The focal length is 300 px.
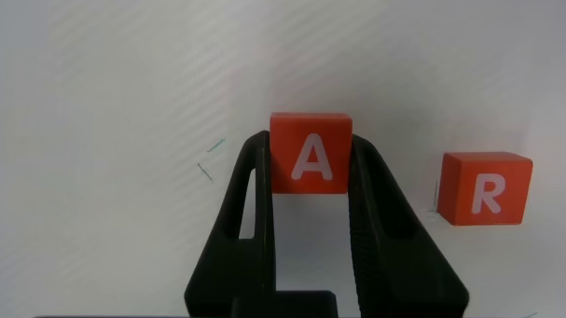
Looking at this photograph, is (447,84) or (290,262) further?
(290,262)

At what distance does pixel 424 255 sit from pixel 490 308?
0.409ft

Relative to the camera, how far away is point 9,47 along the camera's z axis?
4.87 inches

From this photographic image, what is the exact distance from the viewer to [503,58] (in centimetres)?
12.6

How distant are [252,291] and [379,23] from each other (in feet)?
0.36

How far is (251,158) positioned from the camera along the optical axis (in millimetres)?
110

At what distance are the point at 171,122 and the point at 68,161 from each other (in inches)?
2.06

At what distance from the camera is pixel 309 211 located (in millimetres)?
143

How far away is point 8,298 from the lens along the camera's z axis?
0.15m

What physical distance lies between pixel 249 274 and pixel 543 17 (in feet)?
0.50

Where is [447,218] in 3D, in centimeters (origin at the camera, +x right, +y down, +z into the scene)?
(7.3, 2.7, 13.4)

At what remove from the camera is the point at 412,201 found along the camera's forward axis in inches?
5.60

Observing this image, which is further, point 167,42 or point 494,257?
point 494,257

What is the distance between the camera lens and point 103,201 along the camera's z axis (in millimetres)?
141

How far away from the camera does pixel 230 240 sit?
7.9 centimetres

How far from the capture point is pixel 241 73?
5.00 inches

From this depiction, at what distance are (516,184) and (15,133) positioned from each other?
21.7cm

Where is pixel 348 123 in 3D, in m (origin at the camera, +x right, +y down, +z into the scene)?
(0.024, -0.013, 0.109)

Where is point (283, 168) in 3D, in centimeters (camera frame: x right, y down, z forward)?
(0.0, 0.3, 11.4)

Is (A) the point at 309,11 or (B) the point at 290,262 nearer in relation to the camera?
(A) the point at 309,11
